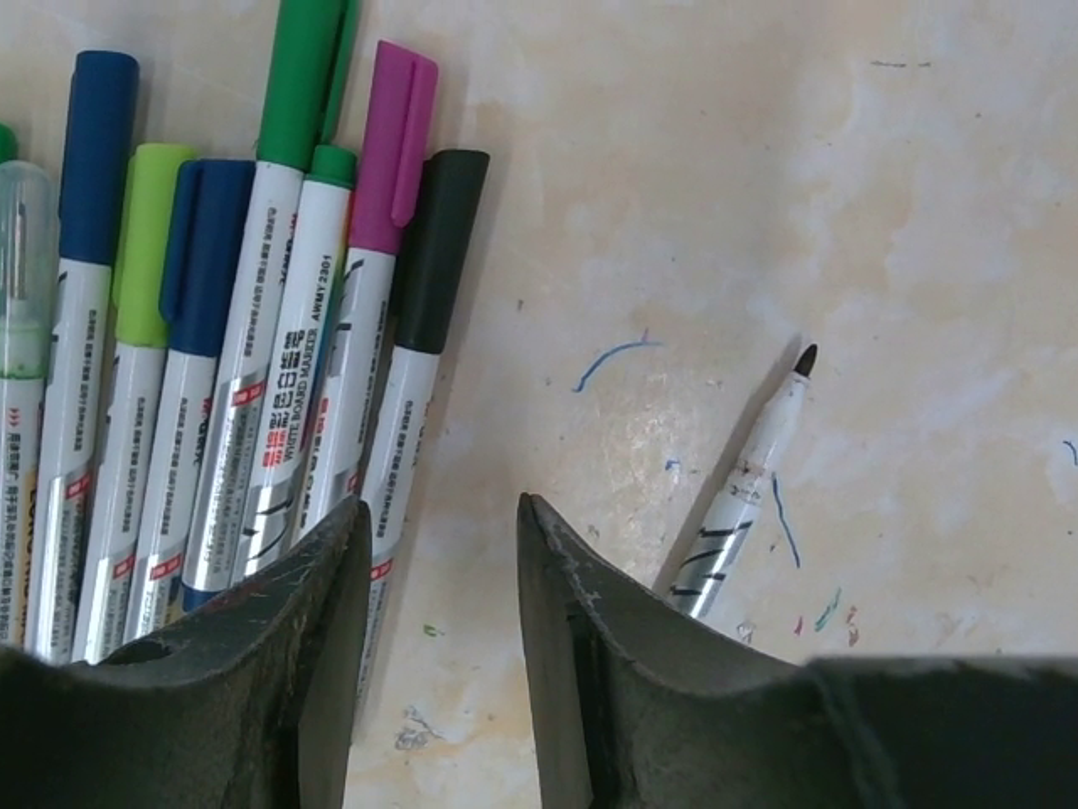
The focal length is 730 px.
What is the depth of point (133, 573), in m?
0.166
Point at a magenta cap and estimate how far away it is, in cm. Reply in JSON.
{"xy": [406, 71], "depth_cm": 14.6}
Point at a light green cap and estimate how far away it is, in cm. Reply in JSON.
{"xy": [157, 159], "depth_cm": 14.8}
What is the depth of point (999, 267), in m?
0.159
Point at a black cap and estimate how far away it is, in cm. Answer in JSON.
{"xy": [455, 169], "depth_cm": 14.9}
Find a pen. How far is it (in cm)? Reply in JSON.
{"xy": [307, 49], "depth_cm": 14.5}
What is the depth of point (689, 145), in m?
0.156
